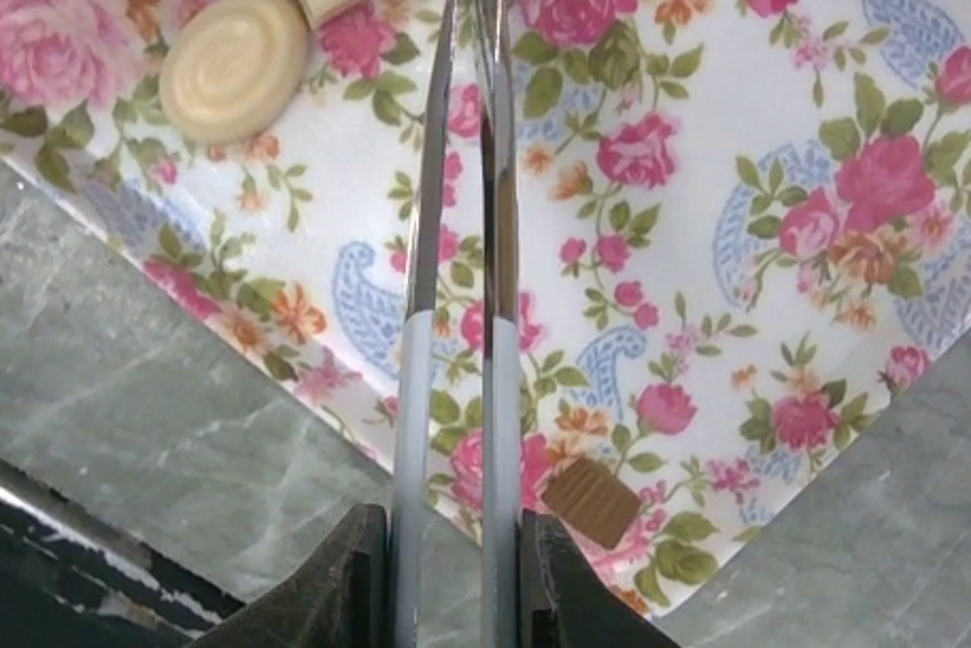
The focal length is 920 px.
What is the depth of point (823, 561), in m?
0.27
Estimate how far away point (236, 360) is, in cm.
23.7
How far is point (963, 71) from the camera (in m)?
0.23
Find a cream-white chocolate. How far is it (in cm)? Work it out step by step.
Location: (234, 64)
Edges: (191, 21), (281, 111)
Size in pixels = √((281 − 191)² + (111 − 21)²) = 127 px
True size ≈ 2.7 cm
Depth = focal length × true size ÷ size in pixels = 920 × 2.7 ÷ 127 = 19.6 cm
